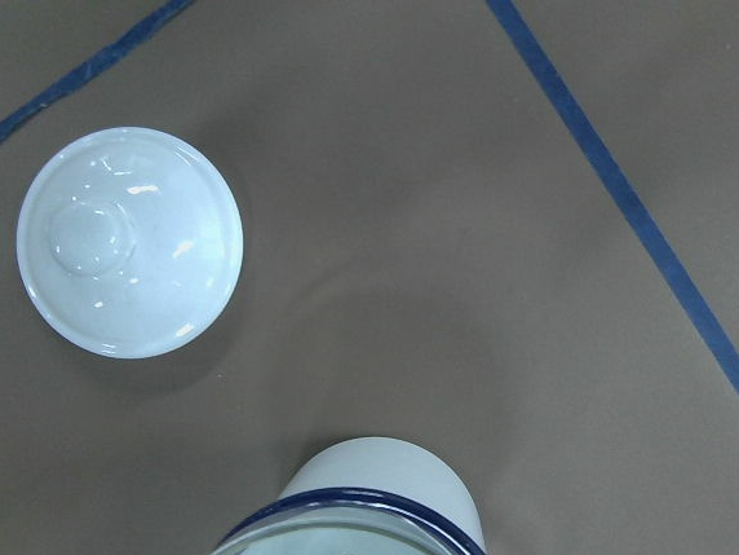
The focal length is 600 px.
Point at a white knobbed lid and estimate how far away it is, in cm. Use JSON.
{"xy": [129, 242], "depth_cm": 25.2}
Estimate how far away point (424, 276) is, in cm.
28.2
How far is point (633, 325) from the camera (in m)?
0.276
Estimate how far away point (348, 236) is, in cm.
28.4
